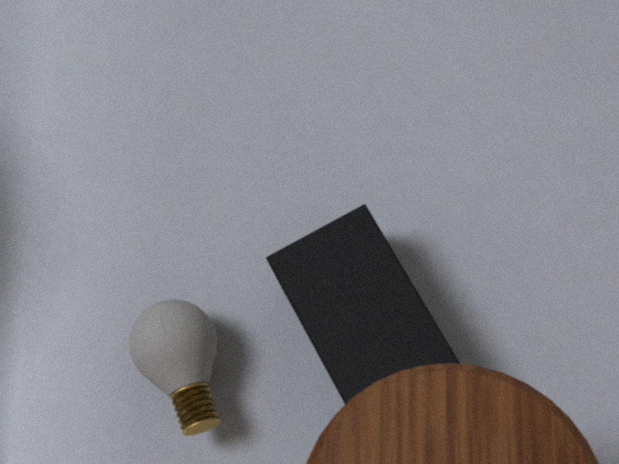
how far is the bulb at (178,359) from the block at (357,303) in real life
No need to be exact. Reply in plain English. 54 millimetres or so.
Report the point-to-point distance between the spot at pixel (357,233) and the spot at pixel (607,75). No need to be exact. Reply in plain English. About 103 millimetres, straight-line.
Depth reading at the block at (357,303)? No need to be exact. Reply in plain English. Depth: 304 millimetres.
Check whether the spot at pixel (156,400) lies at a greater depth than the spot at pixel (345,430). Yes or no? yes
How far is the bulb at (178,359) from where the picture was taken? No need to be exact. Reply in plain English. I'd estimate 311 millimetres.
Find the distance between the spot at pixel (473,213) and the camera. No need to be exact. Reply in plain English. 338 millimetres or so.
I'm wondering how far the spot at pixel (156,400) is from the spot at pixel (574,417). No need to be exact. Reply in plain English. Around 124 millimetres.
